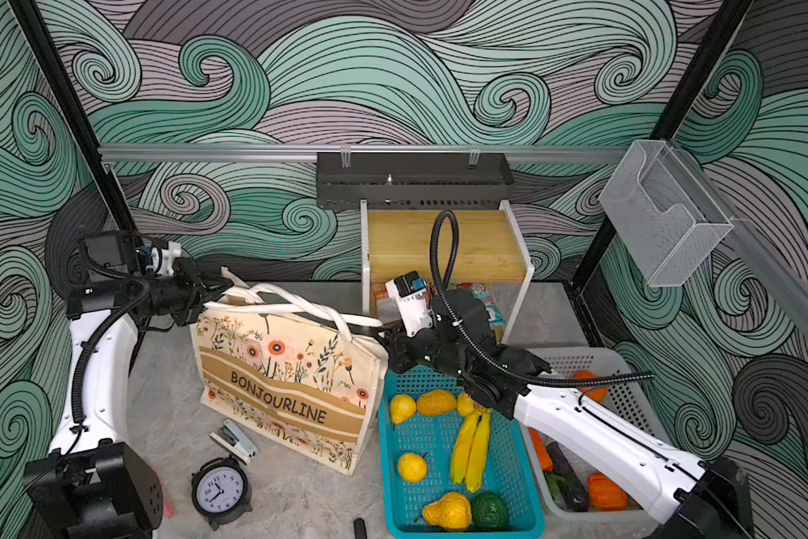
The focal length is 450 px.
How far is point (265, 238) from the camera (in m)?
1.18
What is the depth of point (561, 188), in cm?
105.7
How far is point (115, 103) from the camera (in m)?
0.90
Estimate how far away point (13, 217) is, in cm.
75.4
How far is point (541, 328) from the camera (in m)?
1.14
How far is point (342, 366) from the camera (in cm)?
77.3
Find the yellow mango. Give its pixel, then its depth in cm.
(430, 403), 94.1 cm
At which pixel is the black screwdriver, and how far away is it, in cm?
(360, 531), 81.0 cm
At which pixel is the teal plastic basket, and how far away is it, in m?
(454, 478), 0.854 m
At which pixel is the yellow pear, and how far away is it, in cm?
(452, 511), 78.4 cm
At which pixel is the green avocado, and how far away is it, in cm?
(489, 511), 79.7 cm
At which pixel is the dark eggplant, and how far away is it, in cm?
(567, 492), 83.3 cm
